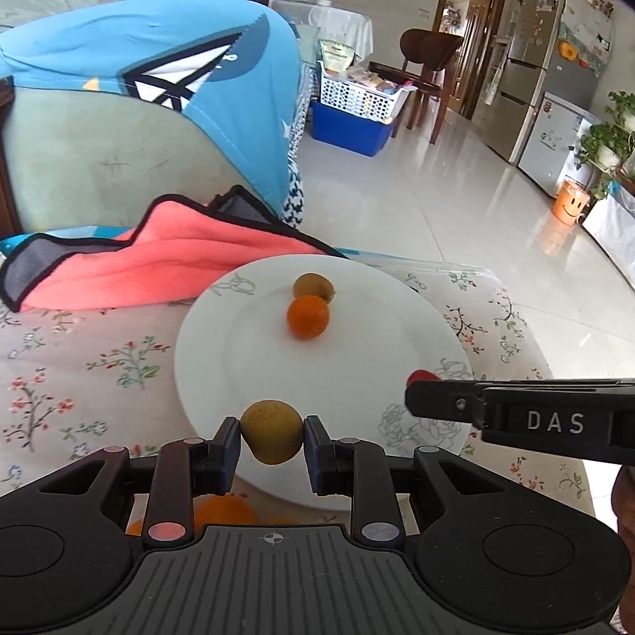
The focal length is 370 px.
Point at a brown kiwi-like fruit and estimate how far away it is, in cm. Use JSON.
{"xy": [272, 426], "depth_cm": 14.1}
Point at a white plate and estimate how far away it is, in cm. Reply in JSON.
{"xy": [237, 355], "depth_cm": 23.7}
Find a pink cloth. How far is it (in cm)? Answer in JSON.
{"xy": [182, 250], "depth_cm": 27.2}
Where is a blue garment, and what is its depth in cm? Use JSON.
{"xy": [221, 62], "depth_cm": 23.7}
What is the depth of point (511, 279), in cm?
103.6
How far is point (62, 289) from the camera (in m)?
0.244
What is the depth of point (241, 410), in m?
0.210
